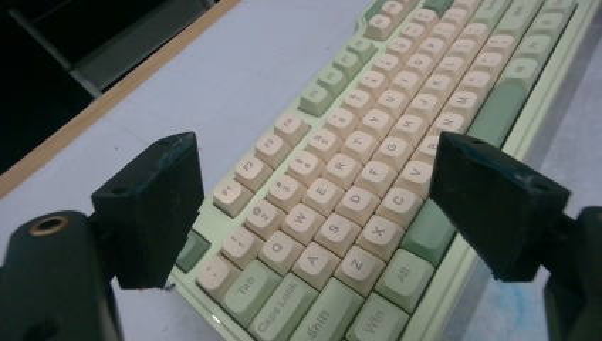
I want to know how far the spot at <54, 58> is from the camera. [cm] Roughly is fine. 128
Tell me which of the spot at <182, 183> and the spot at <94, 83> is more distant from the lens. spot at <94, 83>
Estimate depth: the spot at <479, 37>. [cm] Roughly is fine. 20
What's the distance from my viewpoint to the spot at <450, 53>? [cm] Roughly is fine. 20
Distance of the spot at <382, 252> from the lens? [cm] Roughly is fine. 14
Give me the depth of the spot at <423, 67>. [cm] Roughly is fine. 20
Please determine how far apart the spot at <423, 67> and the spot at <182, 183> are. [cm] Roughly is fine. 17
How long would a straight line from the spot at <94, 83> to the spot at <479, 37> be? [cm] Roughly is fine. 164
